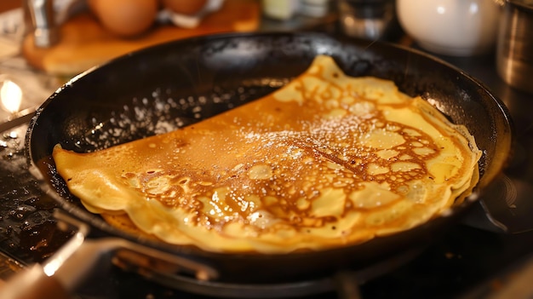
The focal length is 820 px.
In this picture, how far from the camera is the golden brown crepe at (284, 169)? Give it in cm. Leave out the unit. Answer: 46.5
So how far away from us is the black frying pan in this picture? Give it in cm. Leave out the unit. Answer: 58.5
Please, the length of the golden brown crepe at (284, 169)? Give it in cm. Leave out the unit. Answer: 23.1
